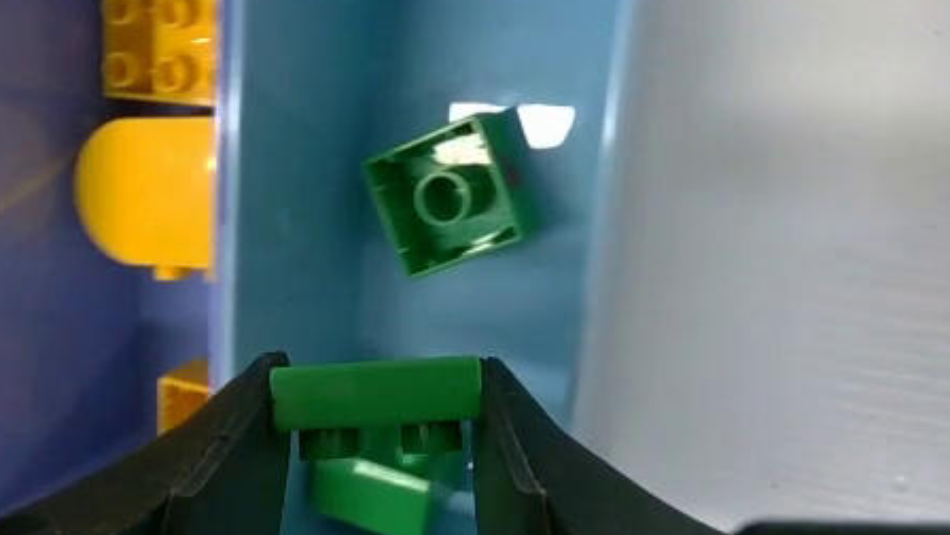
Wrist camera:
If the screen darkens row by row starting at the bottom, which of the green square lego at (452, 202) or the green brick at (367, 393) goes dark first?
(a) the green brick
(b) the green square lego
a
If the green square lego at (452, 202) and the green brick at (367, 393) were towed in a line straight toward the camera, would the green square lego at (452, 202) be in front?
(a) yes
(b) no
b
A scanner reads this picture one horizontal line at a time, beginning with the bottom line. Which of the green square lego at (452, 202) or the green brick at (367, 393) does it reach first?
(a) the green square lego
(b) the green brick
b
